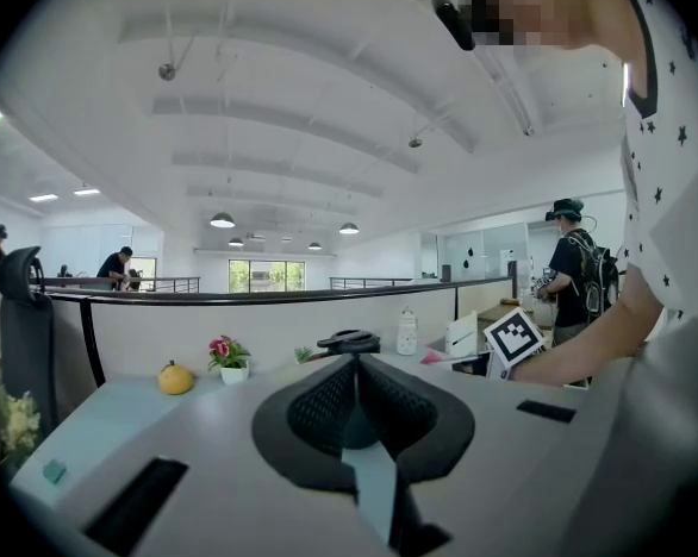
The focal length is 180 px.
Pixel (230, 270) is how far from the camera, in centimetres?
524.3
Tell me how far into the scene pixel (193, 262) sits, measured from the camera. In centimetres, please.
476.3
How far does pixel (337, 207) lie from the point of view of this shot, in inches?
224.7
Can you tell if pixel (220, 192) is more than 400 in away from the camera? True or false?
False.
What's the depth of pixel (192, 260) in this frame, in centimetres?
473.1
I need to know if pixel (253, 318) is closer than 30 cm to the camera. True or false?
False.
